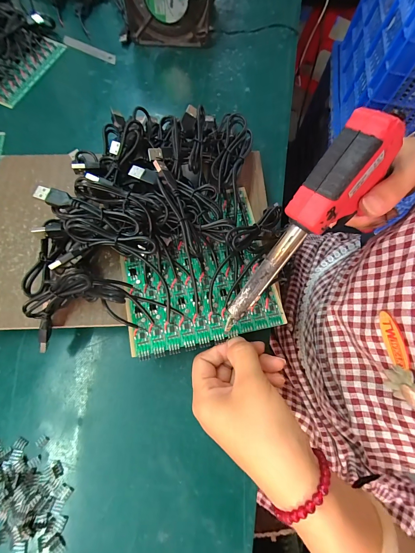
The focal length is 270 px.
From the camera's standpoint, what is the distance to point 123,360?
0.27 metres

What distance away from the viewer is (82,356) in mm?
266

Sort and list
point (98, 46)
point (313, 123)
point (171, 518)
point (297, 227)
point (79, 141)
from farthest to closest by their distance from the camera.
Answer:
point (313, 123) > point (98, 46) > point (79, 141) > point (171, 518) > point (297, 227)

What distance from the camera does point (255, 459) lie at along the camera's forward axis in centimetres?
17.5

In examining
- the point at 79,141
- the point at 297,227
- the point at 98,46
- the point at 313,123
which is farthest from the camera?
the point at 313,123

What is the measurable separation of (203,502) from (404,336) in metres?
0.21

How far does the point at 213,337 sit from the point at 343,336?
0.12m

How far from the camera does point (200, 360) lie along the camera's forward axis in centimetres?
23.6

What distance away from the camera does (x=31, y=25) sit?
1.313 feet

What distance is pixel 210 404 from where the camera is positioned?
0.20 metres

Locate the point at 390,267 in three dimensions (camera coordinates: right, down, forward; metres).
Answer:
(0.140, -0.007, 0.205)

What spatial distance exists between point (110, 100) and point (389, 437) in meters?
0.50

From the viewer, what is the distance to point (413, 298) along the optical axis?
178 mm

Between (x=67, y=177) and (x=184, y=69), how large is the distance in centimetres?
26.4

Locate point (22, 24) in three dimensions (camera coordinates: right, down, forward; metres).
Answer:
(-0.268, -0.365, 0.389)

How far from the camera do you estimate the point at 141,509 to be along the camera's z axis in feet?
0.73

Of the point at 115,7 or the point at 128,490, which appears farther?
the point at 115,7

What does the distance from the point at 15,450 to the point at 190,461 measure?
0.508 ft

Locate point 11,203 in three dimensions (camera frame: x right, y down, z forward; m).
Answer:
(-0.209, -0.078, 0.287)

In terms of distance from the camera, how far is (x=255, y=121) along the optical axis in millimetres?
373

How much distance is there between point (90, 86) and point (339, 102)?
0.76 metres

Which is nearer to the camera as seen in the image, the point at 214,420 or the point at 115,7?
the point at 214,420

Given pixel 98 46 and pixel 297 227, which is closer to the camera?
pixel 297 227
